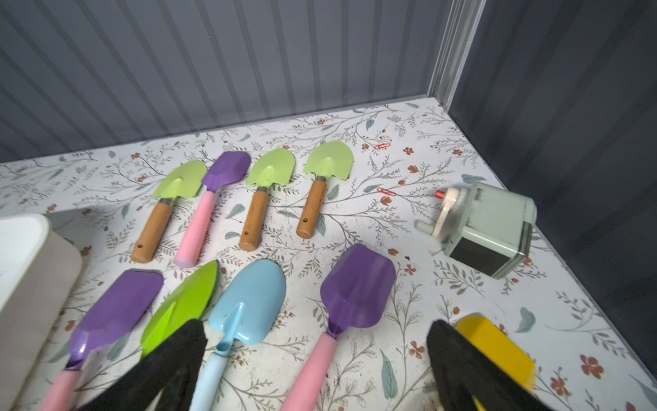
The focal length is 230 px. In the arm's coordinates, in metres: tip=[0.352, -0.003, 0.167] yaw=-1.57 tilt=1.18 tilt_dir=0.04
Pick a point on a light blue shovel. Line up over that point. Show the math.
Light blue shovel: at (243, 315)
Where the gripper would land: (332, 381)
Offset right in the image ~ -0.091 m
Offset up in the image ~ 0.049 m
Image right, in the arm's axes = (cos(yaw), sin(yaw)) = (cos(-1.57), sin(-1.57)) = (0.001, -1.000)
Image up, in the arm's axes = (-sin(yaw), cos(yaw)) = (1.000, 0.001)
Move = offset right * image right + offset up * image up = -0.091 * (0.001, -1.000) + 0.049 * (1.000, 0.001) = (0.049, 0.091) m
Target = tip + move = (0.352, -0.003) + (0.049, 0.091) = (0.401, 0.088) m
Length of the move = sqrt(0.049**2 + 0.091**2) = 0.103 m
Lined up before the move (within 0.02 m)? 0.103 >= 0.02, so no
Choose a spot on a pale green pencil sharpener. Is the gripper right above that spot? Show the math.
Pale green pencil sharpener: at (487, 240)
Where the gripper would land: (332, 381)
Offset right in the image ~ 0.155 m
Offset up in the image ~ 0.098 m
Image right, in the arm's axes = (cos(yaw), sin(yaw)) = (cos(-1.57), sin(-1.57)) = (0.001, -1.000)
Image up, in the arm's axes = (-sin(yaw), cos(yaw)) = (1.000, 0.001)
Move = offset right * image right + offset up * image up = 0.155 * (0.001, -1.000) + 0.098 * (1.000, 0.001) = (0.098, -0.155) m
Target = tip + move = (0.352, -0.003) + (0.098, -0.155) = (0.450, -0.158) m
Length of the move = sqrt(0.098**2 + (-0.155)**2) = 0.183 m
Lined up (within 0.02 m)? 0.183 >= 0.02, so no
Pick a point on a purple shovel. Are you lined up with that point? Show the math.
Purple shovel: at (227, 172)
Where the gripper would land: (332, 381)
Offset right in the image ~ -0.157 m
Offset up in the image ~ 0.244 m
Image right, in the arm's axes = (cos(yaw), sin(yaw)) = (cos(-1.57), sin(-1.57)) = (0.001, -1.000)
Image up, in the arm's axes = (-sin(yaw), cos(yaw)) = (1.000, 0.001)
Move = offset right * image right + offset up * image up = -0.157 * (0.001, -1.000) + 0.244 * (1.000, 0.001) = (0.244, 0.157) m
Target = tip + move = (0.352, -0.003) + (0.244, 0.157) = (0.596, 0.154) m
Length of the move = sqrt(0.244**2 + 0.157**2) = 0.290 m
Lined up (within 0.02 m)? 0.290 >= 0.02, so no
